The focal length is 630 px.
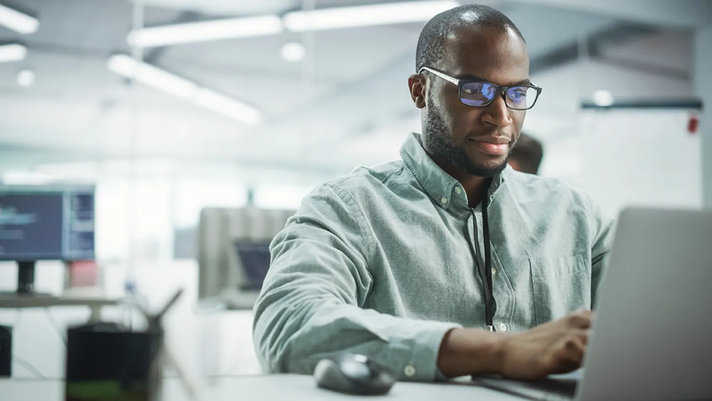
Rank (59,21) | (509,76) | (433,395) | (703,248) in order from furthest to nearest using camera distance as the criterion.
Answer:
1. (59,21)
2. (509,76)
3. (433,395)
4. (703,248)

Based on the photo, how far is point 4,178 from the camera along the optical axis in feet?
13.1

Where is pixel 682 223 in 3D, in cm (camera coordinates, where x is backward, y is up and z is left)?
(-57, -2, -30)

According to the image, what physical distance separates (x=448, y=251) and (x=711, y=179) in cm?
458

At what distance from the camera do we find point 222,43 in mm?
4355

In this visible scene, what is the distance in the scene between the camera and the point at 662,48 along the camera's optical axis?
199 inches

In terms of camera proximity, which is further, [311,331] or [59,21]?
[59,21]

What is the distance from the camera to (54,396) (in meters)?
0.73

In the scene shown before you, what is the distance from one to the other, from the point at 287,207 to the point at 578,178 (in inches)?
88.1

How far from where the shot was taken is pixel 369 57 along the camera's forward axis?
15.2ft

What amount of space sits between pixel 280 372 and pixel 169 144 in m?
3.67

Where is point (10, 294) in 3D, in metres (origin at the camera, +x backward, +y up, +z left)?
(-2.79, -0.41, 1.52)

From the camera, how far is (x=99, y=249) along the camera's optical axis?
417 cm

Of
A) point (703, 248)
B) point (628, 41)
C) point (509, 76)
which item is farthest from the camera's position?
point (628, 41)

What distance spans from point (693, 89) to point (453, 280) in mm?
4790

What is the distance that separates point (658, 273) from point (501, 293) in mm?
614

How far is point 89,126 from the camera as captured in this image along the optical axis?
4121 mm

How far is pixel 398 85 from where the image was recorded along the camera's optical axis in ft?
15.4

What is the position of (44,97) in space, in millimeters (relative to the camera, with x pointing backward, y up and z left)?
(-4039, 656, 1981)

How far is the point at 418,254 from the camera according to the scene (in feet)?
3.82

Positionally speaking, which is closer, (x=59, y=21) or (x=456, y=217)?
(x=456, y=217)

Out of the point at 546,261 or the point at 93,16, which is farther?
the point at 93,16

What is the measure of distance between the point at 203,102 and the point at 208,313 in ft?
13.0
